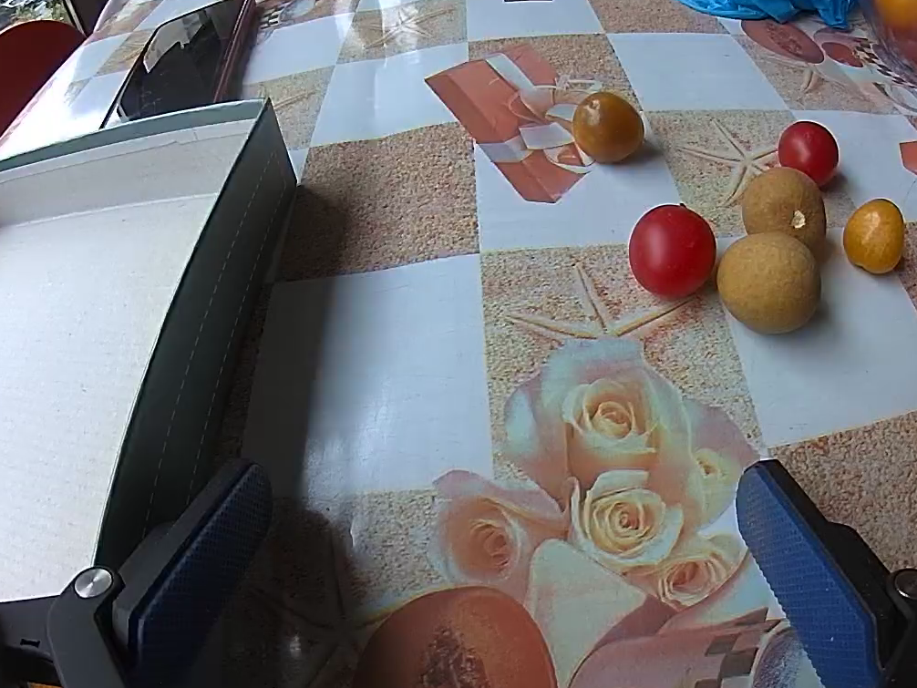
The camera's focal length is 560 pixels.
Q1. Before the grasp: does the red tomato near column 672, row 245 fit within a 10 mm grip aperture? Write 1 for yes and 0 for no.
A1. 0

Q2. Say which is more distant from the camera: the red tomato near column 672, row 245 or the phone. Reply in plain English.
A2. The more distant is the phone.

